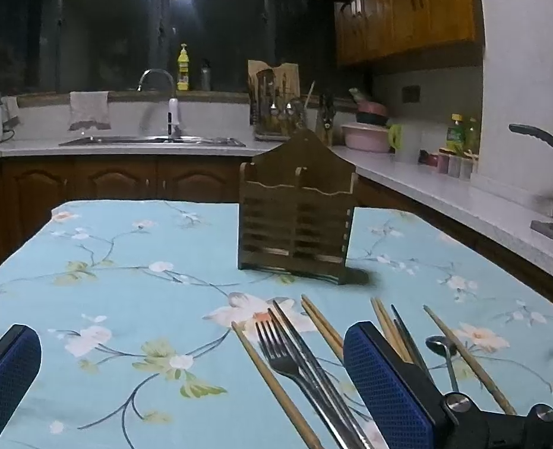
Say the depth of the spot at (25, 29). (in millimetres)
Roughly 1647 mm.
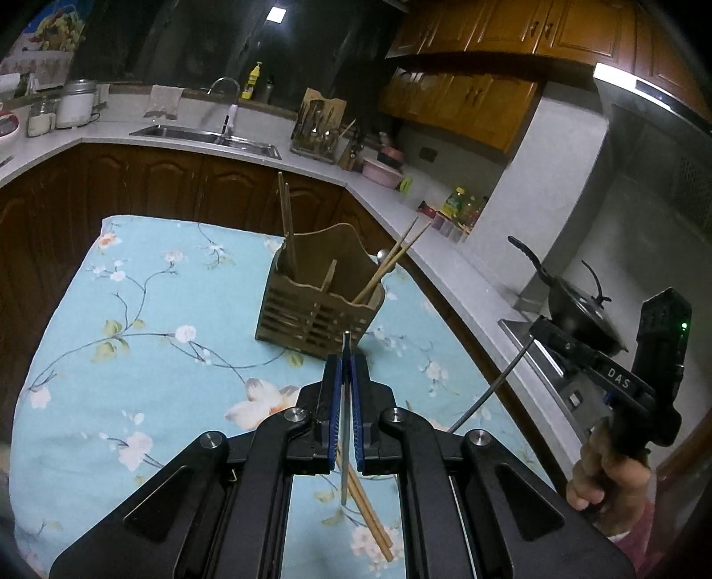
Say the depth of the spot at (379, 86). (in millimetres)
Roughly 1586 mm.
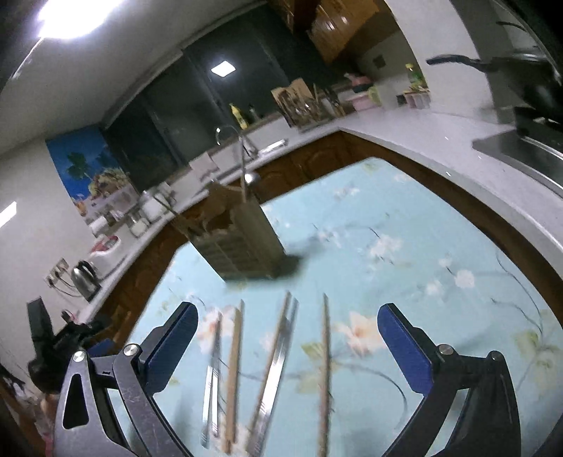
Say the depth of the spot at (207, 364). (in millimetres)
Roughly 276 mm.
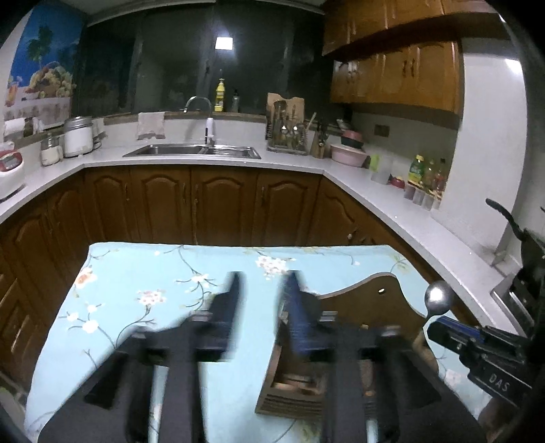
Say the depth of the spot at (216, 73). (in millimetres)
Roughly 1350 mm.
